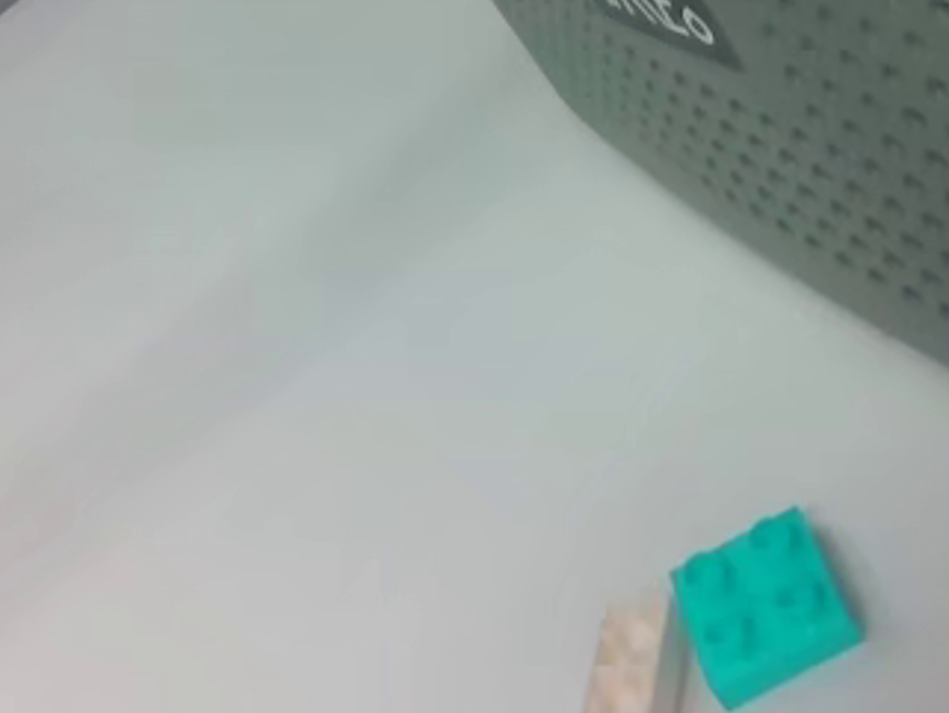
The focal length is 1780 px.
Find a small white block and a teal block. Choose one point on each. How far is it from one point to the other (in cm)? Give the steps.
Small white block: at (634, 702), depth ≈ 36.5 cm
Teal block: at (764, 607), depth ≈ 36.3 cm
Gap across the image ≈ 3.3 cm
Depth gap = 36.5 - 36.3 = 0.2 cm
Distance = √(gap across the image² + depth gap²) = √(3.3² + 0.2²) = 3.3 cm
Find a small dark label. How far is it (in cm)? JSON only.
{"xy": [651, 7], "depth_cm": 36.2}
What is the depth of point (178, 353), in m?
0.552
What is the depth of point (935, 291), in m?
0.348
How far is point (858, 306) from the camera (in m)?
0.395
